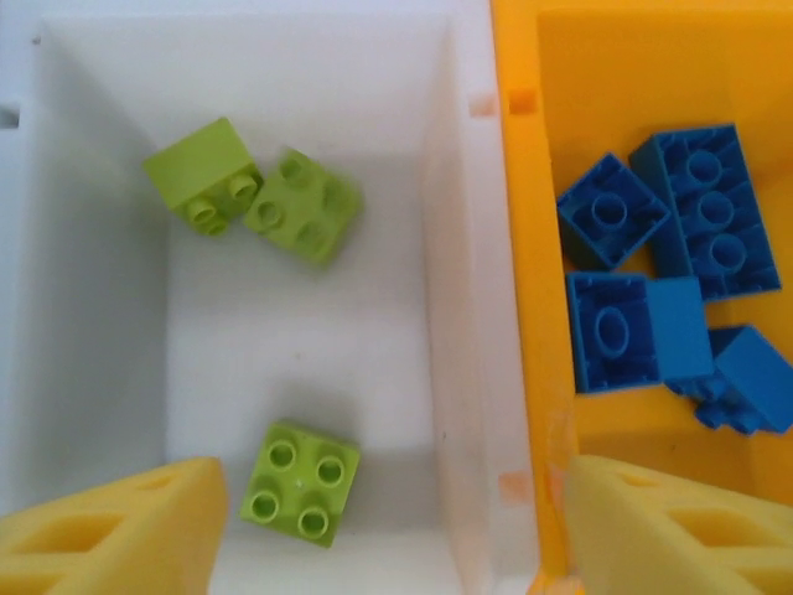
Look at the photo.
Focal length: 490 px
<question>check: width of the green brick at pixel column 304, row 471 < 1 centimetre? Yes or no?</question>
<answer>no</answer>
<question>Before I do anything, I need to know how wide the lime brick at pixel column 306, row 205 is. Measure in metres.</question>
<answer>0.032 metres</answer>
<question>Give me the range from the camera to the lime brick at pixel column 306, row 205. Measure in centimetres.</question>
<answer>16.8 centimetres</answer>
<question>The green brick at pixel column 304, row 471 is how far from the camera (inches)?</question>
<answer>6.1 inches</answer>
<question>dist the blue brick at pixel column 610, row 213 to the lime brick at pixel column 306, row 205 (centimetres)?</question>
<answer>10.6 centimetres</answer>
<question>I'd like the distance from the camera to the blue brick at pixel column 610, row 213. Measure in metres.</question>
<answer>0.170 metres</answer>
